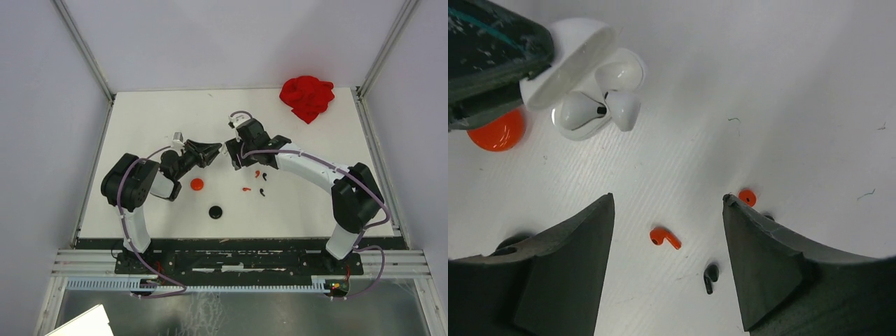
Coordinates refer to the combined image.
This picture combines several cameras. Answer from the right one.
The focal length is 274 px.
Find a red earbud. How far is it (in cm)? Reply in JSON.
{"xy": [659, 233], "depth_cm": 25.3}
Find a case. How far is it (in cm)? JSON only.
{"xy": [584, 56], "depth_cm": 10.3}
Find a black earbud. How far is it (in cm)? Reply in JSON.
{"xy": [710, 277], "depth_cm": 25.3}
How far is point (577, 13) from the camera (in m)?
0.230
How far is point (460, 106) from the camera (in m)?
0.125
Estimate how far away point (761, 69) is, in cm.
22.7
